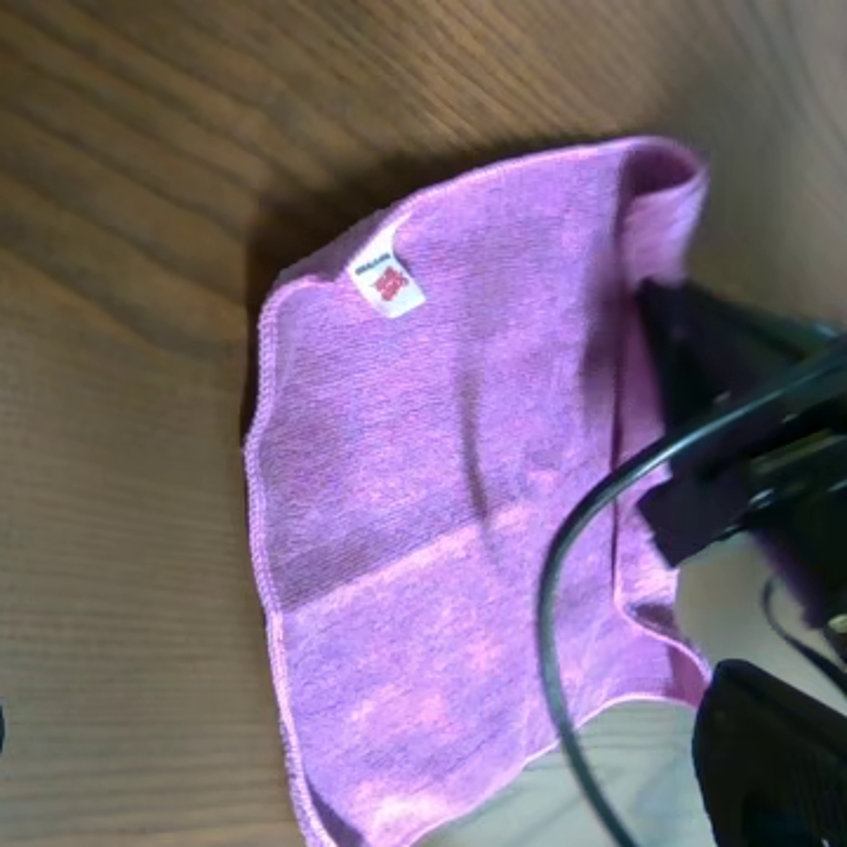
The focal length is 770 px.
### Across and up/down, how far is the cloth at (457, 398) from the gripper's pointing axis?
You'd move 4 centimeters to the right and 4 centimeters down.

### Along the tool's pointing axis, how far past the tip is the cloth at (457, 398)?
19 centimeters more.

